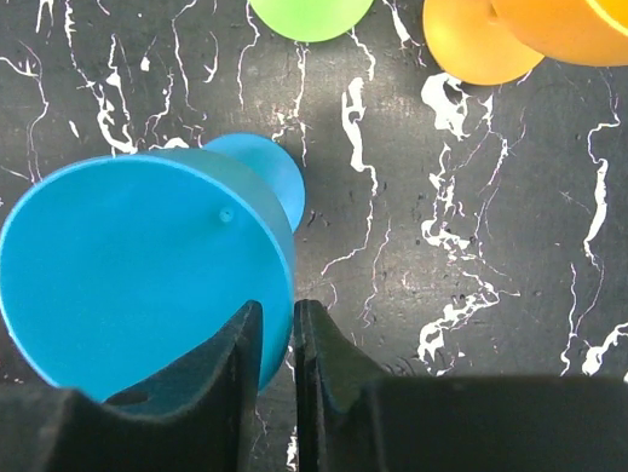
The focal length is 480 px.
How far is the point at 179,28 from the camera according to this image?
27.0cm

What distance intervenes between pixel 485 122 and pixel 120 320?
221mm

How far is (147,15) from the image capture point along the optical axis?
0.269 meters

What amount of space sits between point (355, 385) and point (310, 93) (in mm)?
223

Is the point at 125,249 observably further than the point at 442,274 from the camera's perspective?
No

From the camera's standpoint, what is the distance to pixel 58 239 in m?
0.149

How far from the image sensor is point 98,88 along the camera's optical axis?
0.916ft

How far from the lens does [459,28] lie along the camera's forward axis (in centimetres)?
26.1

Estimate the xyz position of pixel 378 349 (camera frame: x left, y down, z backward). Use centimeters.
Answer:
(-4.2, 7.5, -31.2)

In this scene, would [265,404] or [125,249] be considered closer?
[125,249]

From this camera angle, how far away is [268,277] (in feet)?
0.641

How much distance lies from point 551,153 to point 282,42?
0.545 feet

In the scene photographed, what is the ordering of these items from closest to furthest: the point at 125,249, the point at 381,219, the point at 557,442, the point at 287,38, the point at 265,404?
the point at 557,442 < the point at 125,249 < the point at 287,38 < the point at 381,219 < the point at 265,404

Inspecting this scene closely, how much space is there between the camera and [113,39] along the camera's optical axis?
27.2 centimetres

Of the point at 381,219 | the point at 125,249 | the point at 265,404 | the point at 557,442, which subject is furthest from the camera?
the point at 265,404

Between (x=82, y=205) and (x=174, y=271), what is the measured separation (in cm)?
5.5

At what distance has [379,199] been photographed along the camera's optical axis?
0.946 ft

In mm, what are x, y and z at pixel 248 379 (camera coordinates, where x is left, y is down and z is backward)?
(14, 32, -104)

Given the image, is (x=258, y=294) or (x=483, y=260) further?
(x=483, y=260)

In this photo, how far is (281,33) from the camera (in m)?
0.267

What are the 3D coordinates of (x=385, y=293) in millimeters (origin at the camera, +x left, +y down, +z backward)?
(-45, 37, -302)

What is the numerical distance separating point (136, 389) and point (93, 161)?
7.2 cm

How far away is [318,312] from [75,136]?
230mm
